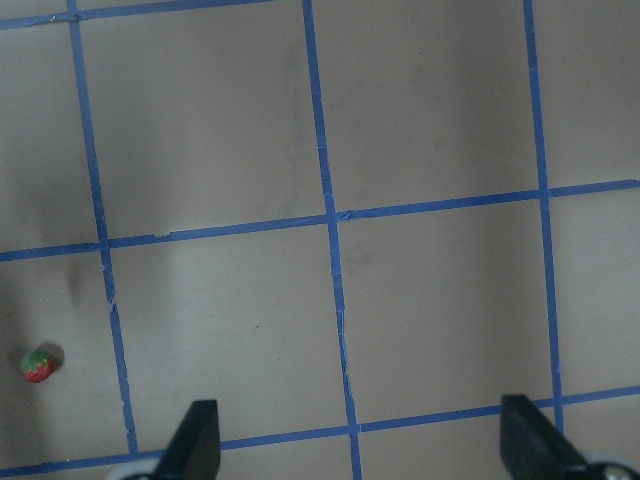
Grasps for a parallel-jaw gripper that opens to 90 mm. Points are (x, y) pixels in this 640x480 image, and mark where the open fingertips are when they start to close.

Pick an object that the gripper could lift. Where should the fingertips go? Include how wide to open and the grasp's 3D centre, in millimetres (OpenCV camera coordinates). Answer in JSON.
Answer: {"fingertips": [[26, 335], [62, 388]], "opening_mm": 68, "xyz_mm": [-294, 128, 491]}

